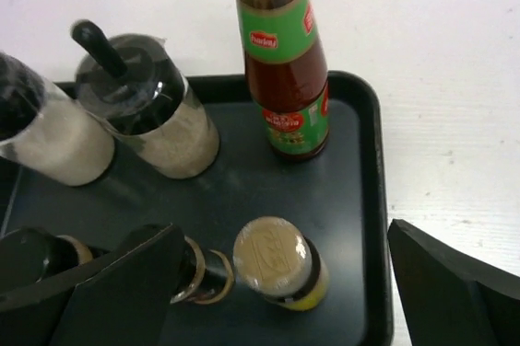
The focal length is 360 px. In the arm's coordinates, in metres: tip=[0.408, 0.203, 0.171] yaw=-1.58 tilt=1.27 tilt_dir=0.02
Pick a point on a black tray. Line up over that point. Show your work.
Black tray: pixel (242, 337)
Going straight down, the gripper lands at: (284, 230)
Offset right in the picture ≈ -0.052 m
Offset up in the picture ≈ -0.041 m
Picture right, in the arm's axes = (cos(yaw), sin(yaw)) = (cos(-1.58), sin(-1.58)) = (-0.009, -1.000)
Picture up, in the arm's axes = (-sin(yaw), cos(yaw)) = (1.000, -0.009)
Move = offset right × picture right + offset up × picture up = -0.052 × (-0.009, -1.000) + (-0.041) × (1.000, -0.009) = (-0.041, 0.052) m
Target = tip + move = (0.408, 0.203) + (-0.041, 0.052) = (0.367, 0.255) m
Length of the move = √((-0.041)² + 0.052²) = 0.066 m
Lined up before the move (within 0.02 m)? 0.066 ≥ 0.02, so no
